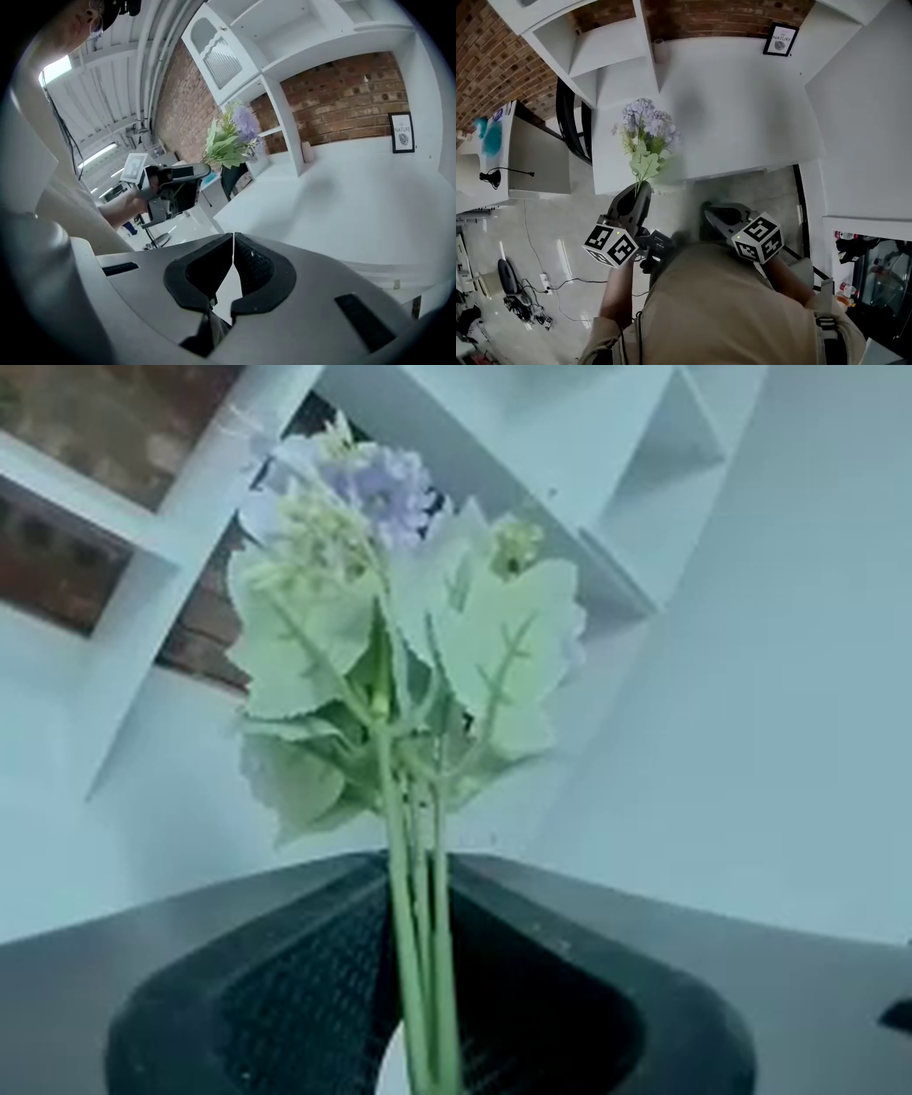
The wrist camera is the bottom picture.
The spot at pixel (600, 629) lies at roughly 0.930m from the camera.
The estimated distance from the spot at pixel (454, 1026) to the spot at pixel (760, 458) is 1.416m.
The actual distance between the spot at pixel (600, 629) and the flowers at (398, 615) is close to 0.872m.
In camera coordinates, the flowers at (398, 615) have a depth of 0.116m.
As far as I can tell, the spot at pixel (760, 458) is 1.094m from the camera.
In this image, the depth of the spot at pixel (829, 419) is roughly 0.992m.
